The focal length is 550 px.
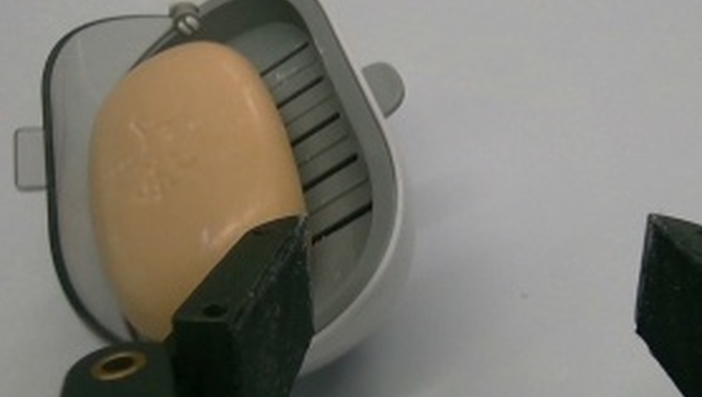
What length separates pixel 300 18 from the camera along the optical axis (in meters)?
0.182

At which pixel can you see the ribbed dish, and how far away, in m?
[356, 172], 0.158 m

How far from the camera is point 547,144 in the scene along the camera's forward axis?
21.6 centimetres

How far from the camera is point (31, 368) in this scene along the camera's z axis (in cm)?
17.0

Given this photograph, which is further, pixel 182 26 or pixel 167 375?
pixel 182 26

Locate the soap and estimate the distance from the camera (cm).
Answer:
[187,172], 13.0 cm

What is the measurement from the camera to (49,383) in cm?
16.7

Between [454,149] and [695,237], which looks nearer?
[695,237]

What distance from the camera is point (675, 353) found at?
8.0 cm

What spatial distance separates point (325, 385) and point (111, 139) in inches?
3.51

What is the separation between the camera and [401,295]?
0.589ft

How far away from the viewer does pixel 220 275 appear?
7.9 cm

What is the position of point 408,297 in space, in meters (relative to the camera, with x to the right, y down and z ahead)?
(0.020, 0.033, 0.179)

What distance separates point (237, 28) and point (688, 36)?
0.707 feet

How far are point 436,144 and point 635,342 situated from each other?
0.340ft

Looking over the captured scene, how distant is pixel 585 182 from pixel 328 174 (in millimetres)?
107

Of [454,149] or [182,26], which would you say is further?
[454,149]

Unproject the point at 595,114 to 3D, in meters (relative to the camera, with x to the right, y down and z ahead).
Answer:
(0.105, -0.037, 0.226)

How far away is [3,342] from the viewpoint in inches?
6.91
